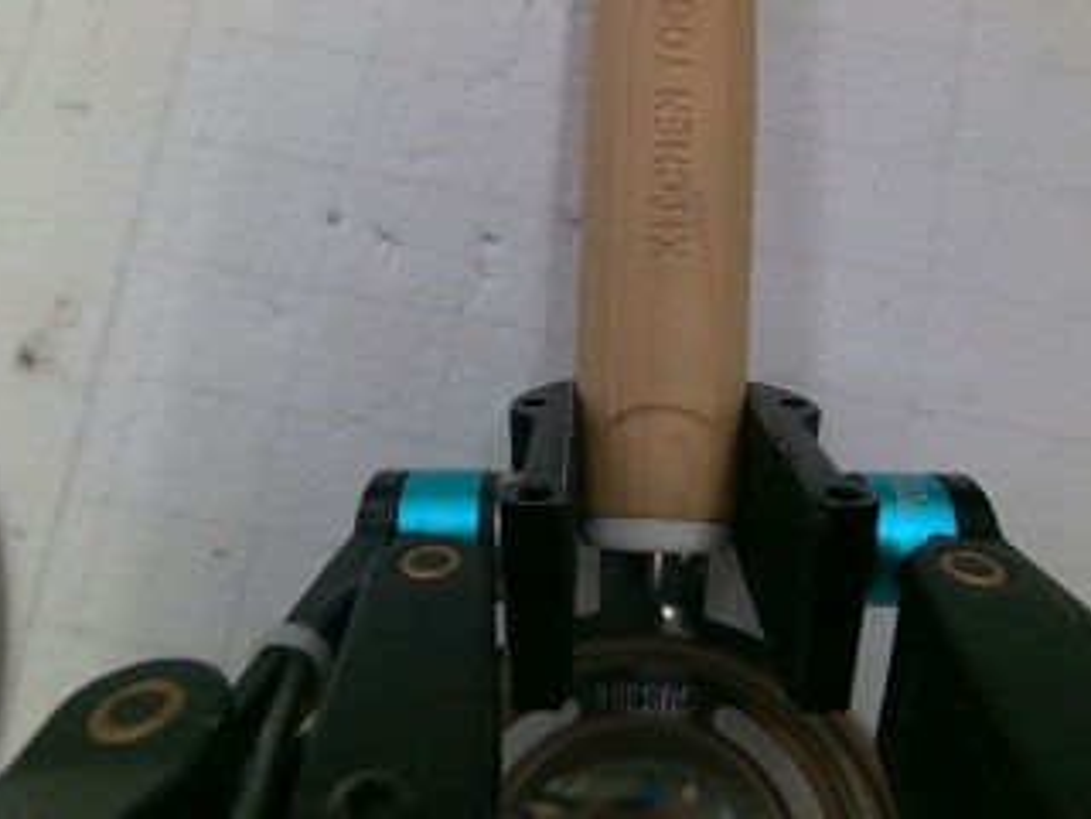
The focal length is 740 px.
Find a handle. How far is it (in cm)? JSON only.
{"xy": [666, 240], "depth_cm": 8.6}
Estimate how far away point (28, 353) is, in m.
0.116
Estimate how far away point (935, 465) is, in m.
0.114
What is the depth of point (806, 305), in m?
0.116
